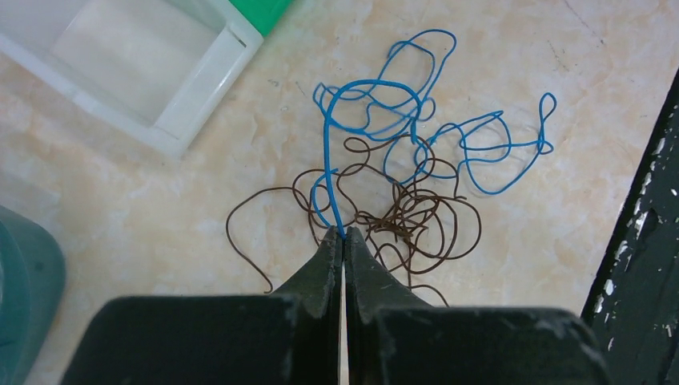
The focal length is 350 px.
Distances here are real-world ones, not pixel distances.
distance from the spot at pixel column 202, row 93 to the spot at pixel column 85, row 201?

14.7cm

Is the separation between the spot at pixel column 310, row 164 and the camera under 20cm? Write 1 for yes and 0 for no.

0

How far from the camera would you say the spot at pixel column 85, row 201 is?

29.7cm

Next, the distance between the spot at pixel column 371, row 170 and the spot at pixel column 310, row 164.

5.2cm

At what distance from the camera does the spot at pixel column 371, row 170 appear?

29.2cm

